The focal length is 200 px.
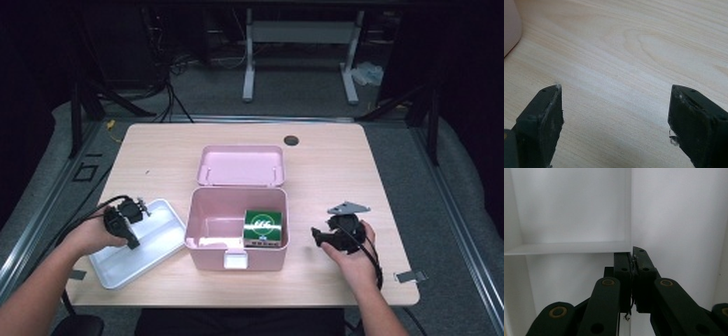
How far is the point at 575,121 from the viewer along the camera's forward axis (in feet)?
0.455

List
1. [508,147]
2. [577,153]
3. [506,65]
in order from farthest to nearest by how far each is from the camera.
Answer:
[506,65]
[577,153]
[508,147]

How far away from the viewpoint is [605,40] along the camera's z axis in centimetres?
17.5

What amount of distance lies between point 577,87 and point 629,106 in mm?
41

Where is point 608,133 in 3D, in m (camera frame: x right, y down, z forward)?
(-0.006, 0.034, 0.138)

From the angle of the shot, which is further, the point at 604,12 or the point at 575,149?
the point at 604,12

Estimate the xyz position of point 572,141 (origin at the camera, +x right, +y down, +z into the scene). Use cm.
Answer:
(-3.0, 3.9, 13.2)

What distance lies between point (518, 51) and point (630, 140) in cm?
11.5

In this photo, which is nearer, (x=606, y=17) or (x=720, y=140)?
(x=720, y=140)

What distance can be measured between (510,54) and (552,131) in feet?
0.359

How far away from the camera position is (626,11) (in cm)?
19.4

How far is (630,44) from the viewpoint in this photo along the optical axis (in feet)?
0.576

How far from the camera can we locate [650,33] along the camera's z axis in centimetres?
18.4

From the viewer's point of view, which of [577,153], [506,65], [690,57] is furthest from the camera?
[690,57]

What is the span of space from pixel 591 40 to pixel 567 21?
32 mm

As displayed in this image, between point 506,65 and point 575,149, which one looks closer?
point 575,149

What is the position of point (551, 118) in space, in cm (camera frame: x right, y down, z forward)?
(-2.6, 1.3, 7.7)

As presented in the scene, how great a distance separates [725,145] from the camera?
0.072 metres

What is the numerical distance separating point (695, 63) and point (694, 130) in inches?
4.13

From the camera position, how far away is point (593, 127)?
0.454 feet

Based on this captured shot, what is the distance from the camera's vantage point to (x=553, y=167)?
0.406 ft

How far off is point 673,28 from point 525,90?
0.461 feet

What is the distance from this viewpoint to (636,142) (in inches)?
5.39
